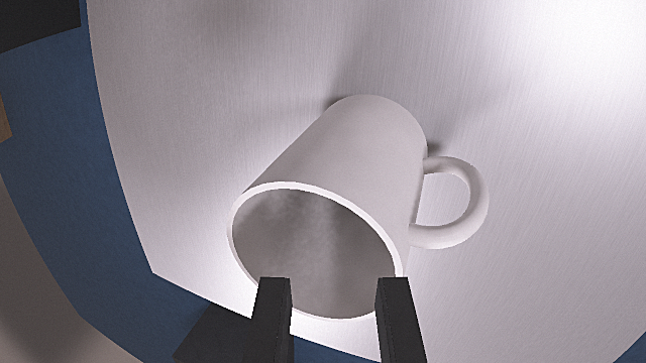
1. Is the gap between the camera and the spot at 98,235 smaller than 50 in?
No
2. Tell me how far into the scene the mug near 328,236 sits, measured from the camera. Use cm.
I'd estimate 21.4 cm.
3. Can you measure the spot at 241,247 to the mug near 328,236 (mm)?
About 68 mm, straight-line.
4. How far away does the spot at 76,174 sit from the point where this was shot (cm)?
Somewhere near 183.9 cm.
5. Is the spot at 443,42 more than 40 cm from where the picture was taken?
No
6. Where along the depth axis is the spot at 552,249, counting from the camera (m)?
Depth: 0.219 m.
